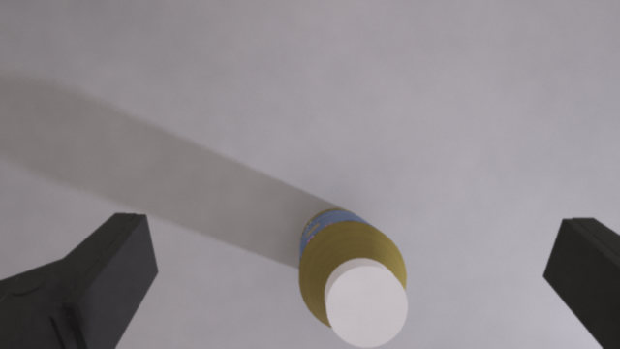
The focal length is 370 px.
Relative to the camera, the bottle @ (356, 278) sits at a depth of 0.136m.
The point at (299, 144) sits 0.264m from the camera.
Along the camera's viewing axis, the point at (431, 316) is 0.264m out.
Looking through the camera, the point at (300, 231) is about 0.263m away.
The depth of the point at (518, 226) is 0.266m.
The distance from the camera to the point at (197, 310) is 0.261m.
From where the picture was taken, the point at (3, 264) is about 0.259m away.
